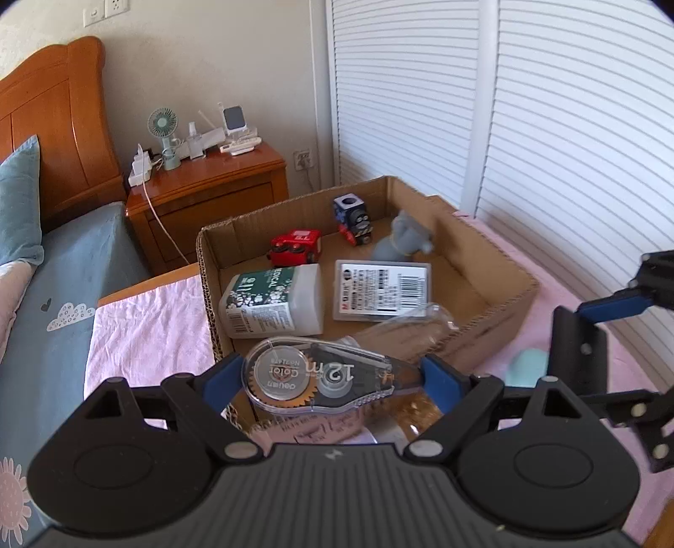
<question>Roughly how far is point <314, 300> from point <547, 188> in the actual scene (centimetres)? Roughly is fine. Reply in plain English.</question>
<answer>Best guess: 49 cm.</answer>
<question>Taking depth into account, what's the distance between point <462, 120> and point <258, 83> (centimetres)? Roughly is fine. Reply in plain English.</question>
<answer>About 78 cm, straight-line.</answer>
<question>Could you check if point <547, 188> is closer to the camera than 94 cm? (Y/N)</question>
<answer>Y</answer>
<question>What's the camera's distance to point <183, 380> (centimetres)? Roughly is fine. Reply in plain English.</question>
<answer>Roughly 10 cm.</answer>
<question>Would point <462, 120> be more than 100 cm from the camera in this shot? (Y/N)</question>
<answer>N</answer>
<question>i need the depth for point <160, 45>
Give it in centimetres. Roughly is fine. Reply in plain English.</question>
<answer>Around 72 cm.</answer>
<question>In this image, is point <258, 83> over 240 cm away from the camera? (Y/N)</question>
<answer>N</answer>
